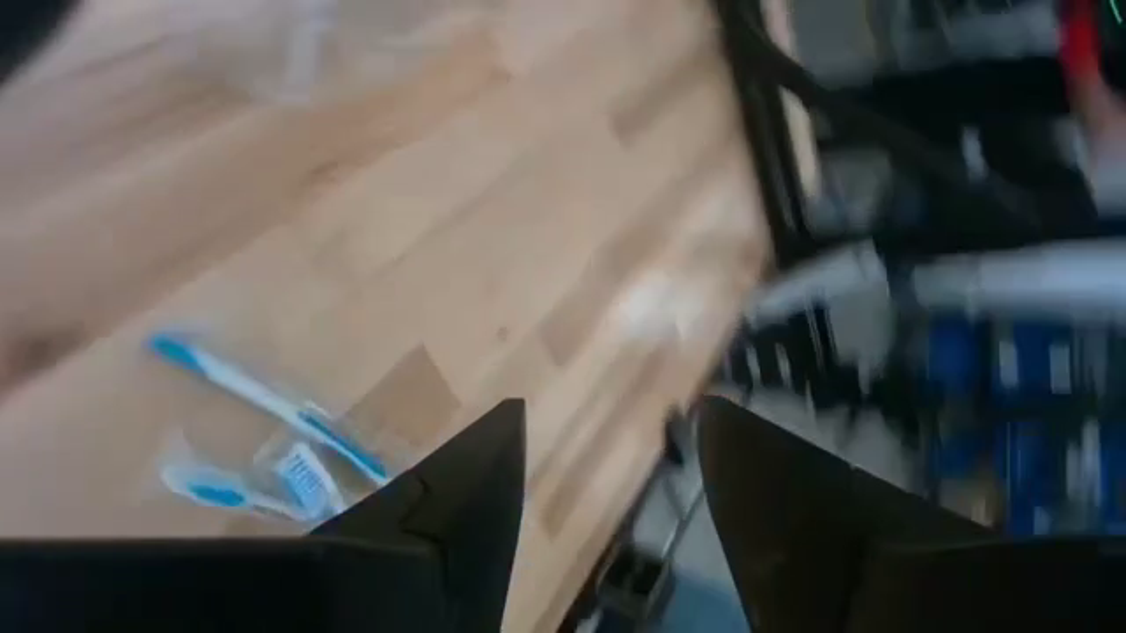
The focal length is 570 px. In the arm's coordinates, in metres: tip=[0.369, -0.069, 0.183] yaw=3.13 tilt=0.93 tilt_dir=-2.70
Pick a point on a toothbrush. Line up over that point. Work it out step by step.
Toothbrush: at (173, 349)
Spot straight below the gripper: (234, 374)
Error right in the image ≈ -0.022 m
Error up in the image ≈ 0.011 m
Image right, in the arm's axes = (cos(yaw), sin(yaw)) = (cos(3.13), sin(3.13)) = (-1.000, 0.012)
Image up, in the arm's axes = (-sin(yaw), cos(yaw)) = (-0.012, -1.000)
Move = error right · image right + error up · image up = -0.022 · (-1.000, 0.012) + 0.011 · (-0.012, -1.000) = (0.022, -0.011) m
Target = tip + move = (0.369, -0.069) + (0.022, -0.011) = (0.391, -0.080) m
Length of the move = √(0.022² + (-0.011)²) = 0.025 m
Already lined up (within 0.02 m)? 0.025 ≥ 0.02, so no
